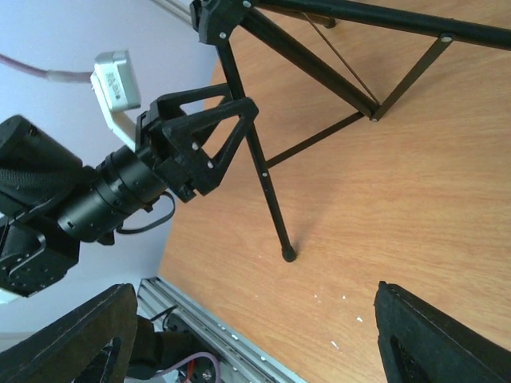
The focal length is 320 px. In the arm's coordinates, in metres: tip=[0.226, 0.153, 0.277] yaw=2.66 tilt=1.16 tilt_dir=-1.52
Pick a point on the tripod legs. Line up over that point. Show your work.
Tripod legs: at (267, 191)
Spot straight below the gripper: (505, 328)
Error right in the image ≈ -0.161 m
Error up in the image ≈ 0.146 m
Image right, in the arm's axes = (cos(yaw), sin(yaw)) = (cos(2.66), sin(2.66)) = (-0.886, 0.463)
Image up, in the arm's axes = (-sin(yaw), cos(yaw)) = (-0.463, -0.886)
Move = error right × image right + error up × image up = -0.161 × (-0.886, 0.463) + 0.146 × (-0.463, -0.886) = (0.075, -0.204) m
New position = tip + move = (0.226, 0.153) + (0.075, -0.204) = (0.301, -0.051) m
Length of the move = √(0.075² + (-0.204)²) = 0.217 m
Lined up to begin with (within 0.02 m)? 0.217 ≥ 0.02, so no
